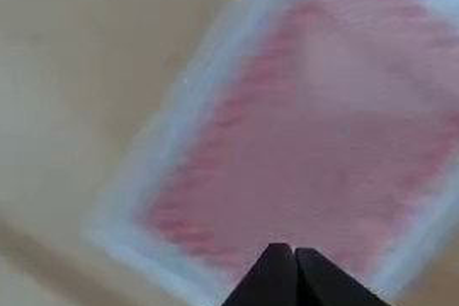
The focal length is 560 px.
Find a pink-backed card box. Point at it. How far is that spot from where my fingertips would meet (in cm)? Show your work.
Where the fingertips would meet: pixel (297, 270), depth ~ 10.9 cm
Pink-backed card box: pixel (335, 121), depth ~ 13.2 cm
Ahead = object depth - fingertip depth = 13.2 - 10.9 = 2.3 cm
Right of the fingertips ~ 1.1 cm
Down from the fingertips ~ -3.1 cm
Distance = sqrt(ahead**2 + right**2 + down**2) = sqrt(2.3**2 + 1.1**2 + (-3.1)**2) = 4.0 cm
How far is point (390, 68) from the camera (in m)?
0.130
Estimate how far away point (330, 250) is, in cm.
13.9
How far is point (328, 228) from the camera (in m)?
0.138
